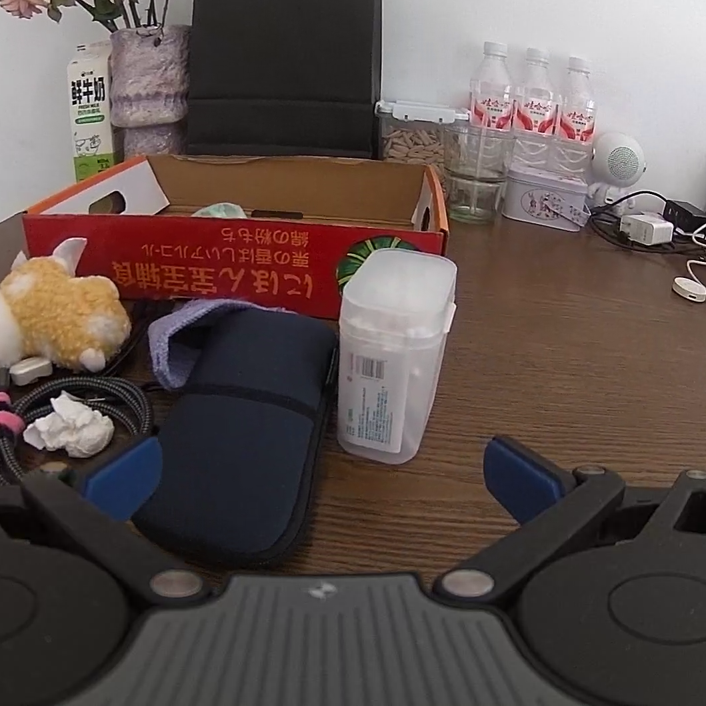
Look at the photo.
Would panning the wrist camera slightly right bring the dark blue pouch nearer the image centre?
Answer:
no
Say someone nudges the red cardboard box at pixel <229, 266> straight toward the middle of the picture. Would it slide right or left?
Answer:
right
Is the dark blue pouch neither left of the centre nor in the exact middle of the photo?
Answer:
no
